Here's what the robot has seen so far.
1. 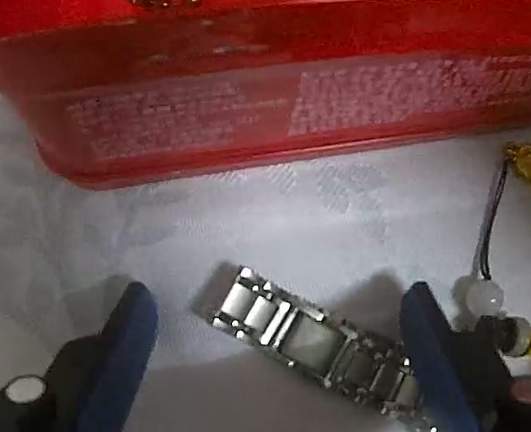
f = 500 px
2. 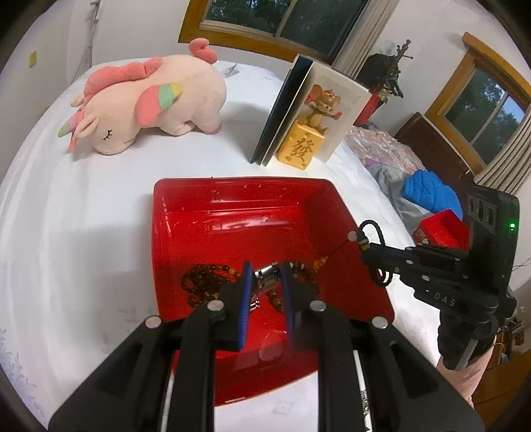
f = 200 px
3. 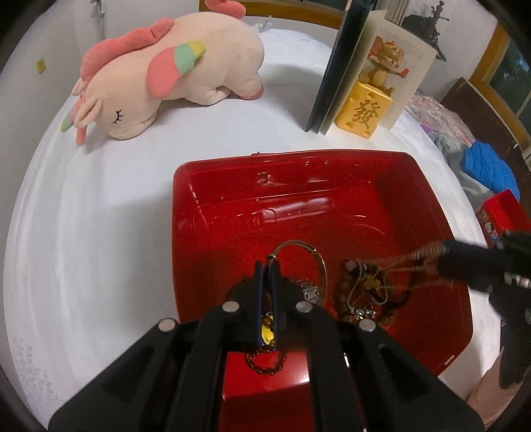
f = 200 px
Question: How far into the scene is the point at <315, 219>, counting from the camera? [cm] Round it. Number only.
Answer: 21

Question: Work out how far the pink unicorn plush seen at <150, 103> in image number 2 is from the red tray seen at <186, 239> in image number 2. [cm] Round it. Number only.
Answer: 21

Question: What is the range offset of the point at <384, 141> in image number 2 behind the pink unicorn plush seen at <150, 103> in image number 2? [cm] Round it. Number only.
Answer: 162

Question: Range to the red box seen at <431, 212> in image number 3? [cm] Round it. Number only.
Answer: 17

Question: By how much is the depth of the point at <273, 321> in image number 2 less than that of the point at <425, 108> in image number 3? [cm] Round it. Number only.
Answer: 102

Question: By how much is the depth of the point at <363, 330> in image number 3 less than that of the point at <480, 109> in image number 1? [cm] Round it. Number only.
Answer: 6

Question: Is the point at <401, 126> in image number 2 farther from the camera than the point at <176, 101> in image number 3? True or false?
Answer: True

